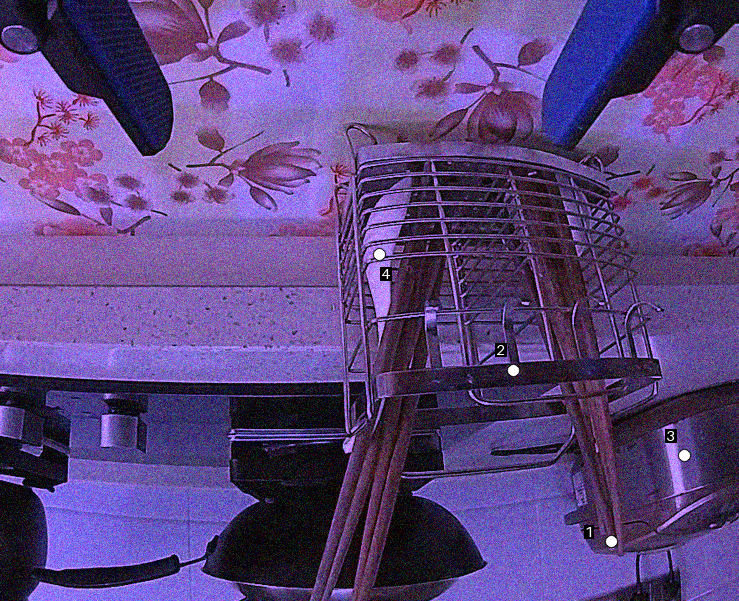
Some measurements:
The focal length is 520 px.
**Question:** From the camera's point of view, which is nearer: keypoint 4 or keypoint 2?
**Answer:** keypoint 2

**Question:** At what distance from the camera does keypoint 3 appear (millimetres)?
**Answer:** about 558 millimetres

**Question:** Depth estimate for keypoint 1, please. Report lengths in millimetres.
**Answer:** about 284 millimetres

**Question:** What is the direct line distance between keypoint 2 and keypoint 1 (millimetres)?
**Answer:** about 179 millimetres

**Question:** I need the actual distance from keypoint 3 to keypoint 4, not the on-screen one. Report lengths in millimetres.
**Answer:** about 555 millimetres

